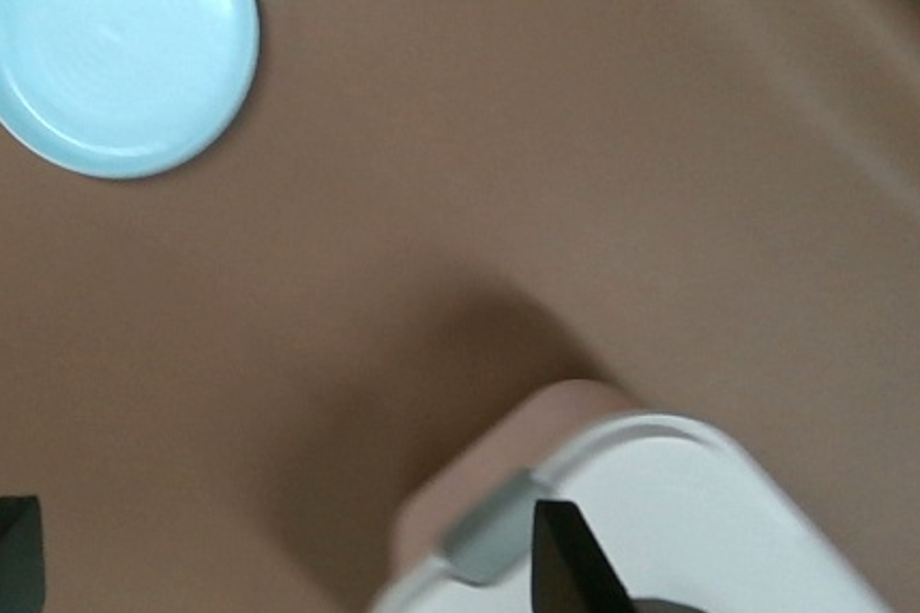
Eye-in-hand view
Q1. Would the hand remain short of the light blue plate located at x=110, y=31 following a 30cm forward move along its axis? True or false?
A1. true

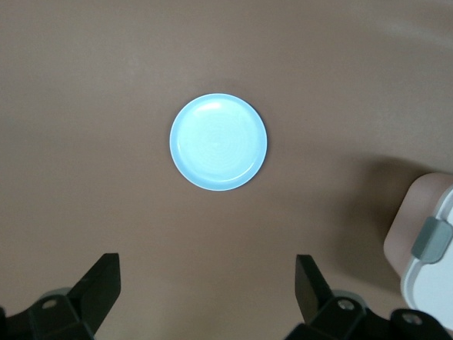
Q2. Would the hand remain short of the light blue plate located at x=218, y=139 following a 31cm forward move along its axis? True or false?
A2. true

